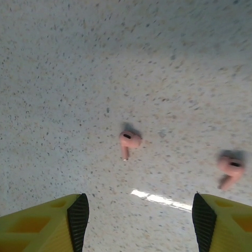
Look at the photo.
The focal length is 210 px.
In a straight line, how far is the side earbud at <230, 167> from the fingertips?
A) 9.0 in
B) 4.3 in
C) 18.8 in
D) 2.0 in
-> B) 4.3 in
